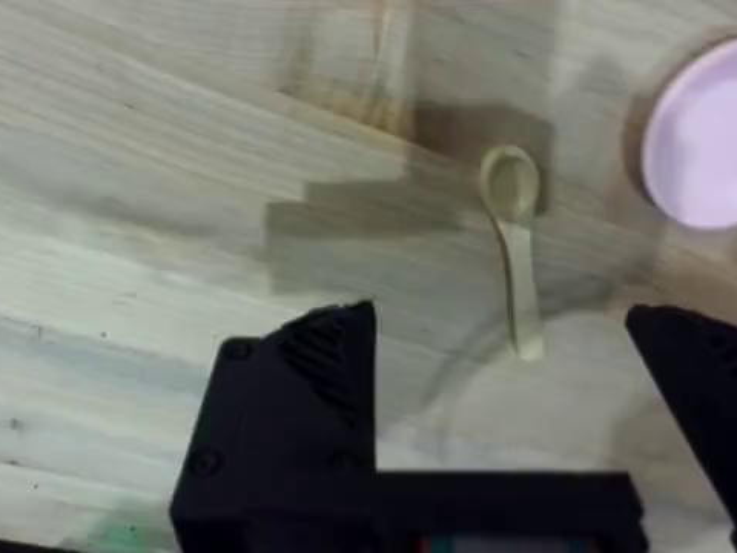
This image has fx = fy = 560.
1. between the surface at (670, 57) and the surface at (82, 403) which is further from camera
surface at (82, 403)
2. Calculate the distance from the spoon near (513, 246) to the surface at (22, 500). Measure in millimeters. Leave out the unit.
294
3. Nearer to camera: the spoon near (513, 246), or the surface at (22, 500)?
spoon near (513, 246)
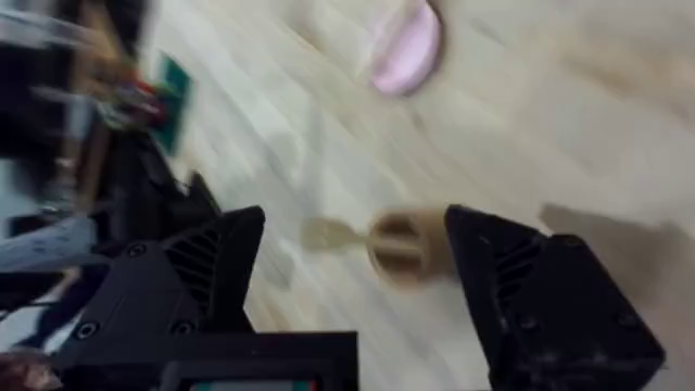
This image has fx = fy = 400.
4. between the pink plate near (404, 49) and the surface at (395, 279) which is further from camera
pink plate near (404, 49)
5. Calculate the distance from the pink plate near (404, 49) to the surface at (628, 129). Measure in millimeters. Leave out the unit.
180
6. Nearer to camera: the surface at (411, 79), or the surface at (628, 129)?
surface at (628, 129)
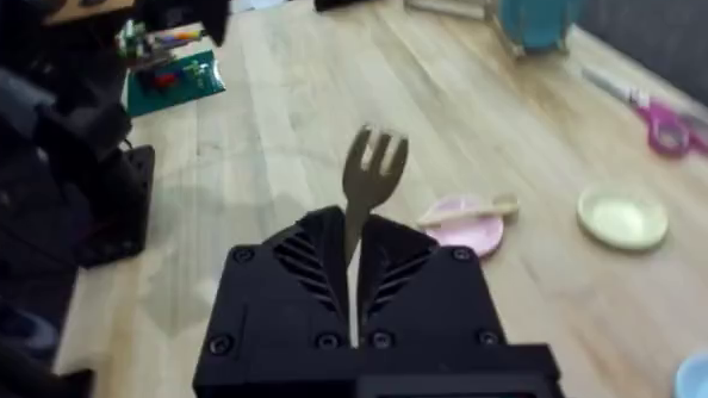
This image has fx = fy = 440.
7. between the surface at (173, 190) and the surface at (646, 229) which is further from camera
surface at (173, 190)
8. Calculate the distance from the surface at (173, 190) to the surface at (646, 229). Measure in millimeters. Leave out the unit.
538
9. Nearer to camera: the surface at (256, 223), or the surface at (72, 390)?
surface at (72, 390)
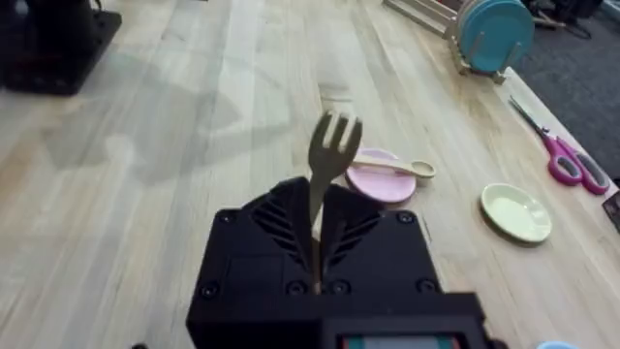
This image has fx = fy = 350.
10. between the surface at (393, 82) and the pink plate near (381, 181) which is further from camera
surface at (393, 82)
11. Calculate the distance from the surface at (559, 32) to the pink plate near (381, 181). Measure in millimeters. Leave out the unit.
4475
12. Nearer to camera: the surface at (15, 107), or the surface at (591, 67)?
surface at (15, 107)
